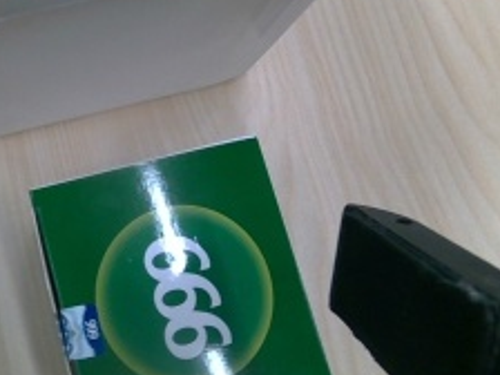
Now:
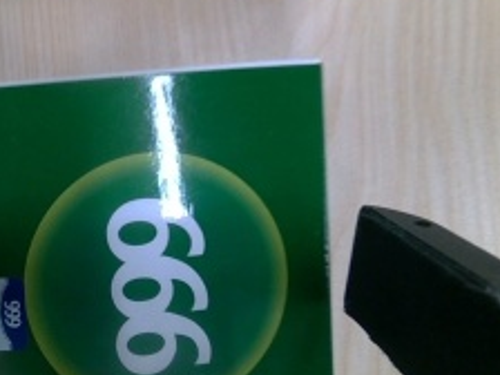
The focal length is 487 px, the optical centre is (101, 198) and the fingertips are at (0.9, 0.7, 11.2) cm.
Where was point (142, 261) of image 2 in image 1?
[171, 279]
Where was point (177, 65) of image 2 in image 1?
[165, 154]
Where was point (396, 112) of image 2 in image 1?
[335, 167]
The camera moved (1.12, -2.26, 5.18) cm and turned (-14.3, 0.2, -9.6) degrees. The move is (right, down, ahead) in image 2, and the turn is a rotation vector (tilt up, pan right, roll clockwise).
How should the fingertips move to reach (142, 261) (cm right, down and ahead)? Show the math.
In image 1: (171, 279)
Lens distortion: small
With the camera's turn undone = (171, 279) rotated by (14.3, -0.2, 9.6) degrees = (164, 167)
Shift in y = 167 - 261 = -94 px
Pixels from centre = 167 - 198 = -31 px
Depth = (focal length * move down - pixels from centre * move ahead) / shift = (487 * (-2.26) - (-31) * 5.18) / (-94) = (-1100.62 - (-160.58)) / (-94) = -940.04 / (-94) = 10.0 cm
Right of the camera = (x - centre x) * depth / focal length = (142 - 101) * 10.0 / 487 = 0.8 cm
Down from the camera = (y - centre y) * depth / focal length = (261 - 198) * 10.0 / 487 = 1.3 cm
From the fingertips = (right, down, depth) - fingertips = (0.8, 1.3, 10.0) - (0.9, 0.7, 11.2) = (-0.1, 0.6, -1.2) cm
If I closed now, would that point be between the fingertips? yes
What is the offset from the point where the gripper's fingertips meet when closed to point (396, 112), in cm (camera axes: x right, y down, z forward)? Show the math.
In image 1: (335, 167)
Lens distortion: small
With the camera's turn undone = (335, 167) rotated by (14.3, -0.2, 9.6) degrees = (354, 83)
Shift in x = 354 - 396 = -42 px
Pixels from centre = 354 - 101 = 253 px
Depth = (focal length * move right - pixels from centre * move ahead) / shift = (487 * 1.12 - 253 * 5.18) / (-42) = (545.44 - 1310.54) / (-42) = -765.1 / (-42) = 18.2 cm
Right of the camera = (x - centre x) * depth / focal length = (396 - 101) * 18.2 / 487 = 11.0 cm
Down from the camera = (y - centre y) * depth / focal length = (112 - 198) * 18.2 / 487 = -3.2 cm
From the fingertips = (right, down, depth) - fingertips = (11.0, -3.2, 18.2) - (0.9, 0.7, 11.2) = (10.1, -3.9, 7.0) cm
If I closed now, would that point be between the fingertips? no
